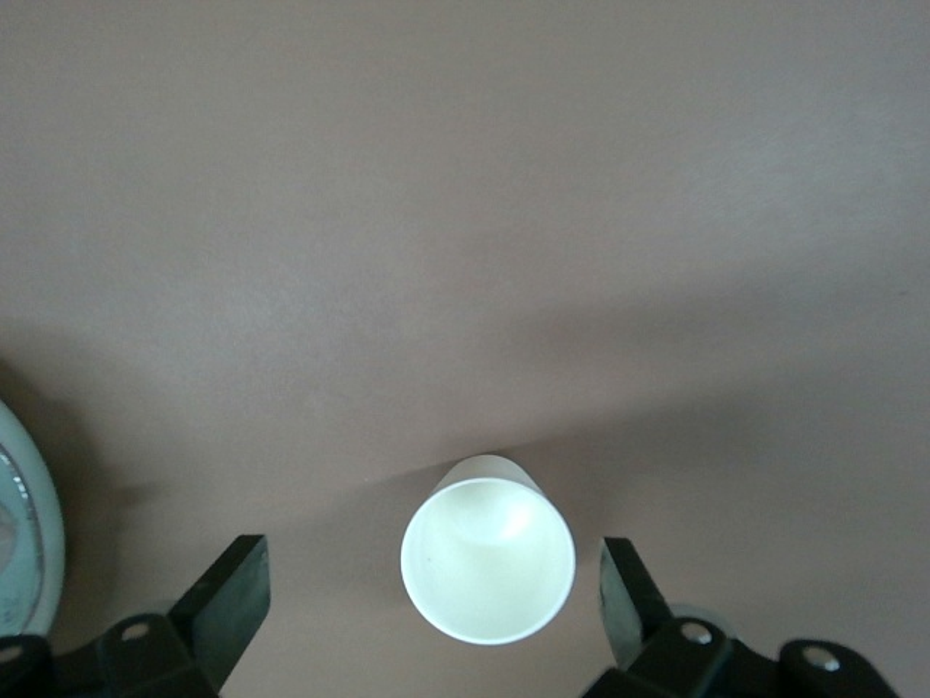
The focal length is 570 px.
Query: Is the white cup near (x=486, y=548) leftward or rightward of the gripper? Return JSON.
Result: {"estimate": "right"}
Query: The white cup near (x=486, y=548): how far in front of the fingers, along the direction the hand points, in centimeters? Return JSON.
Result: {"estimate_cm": 15.7}
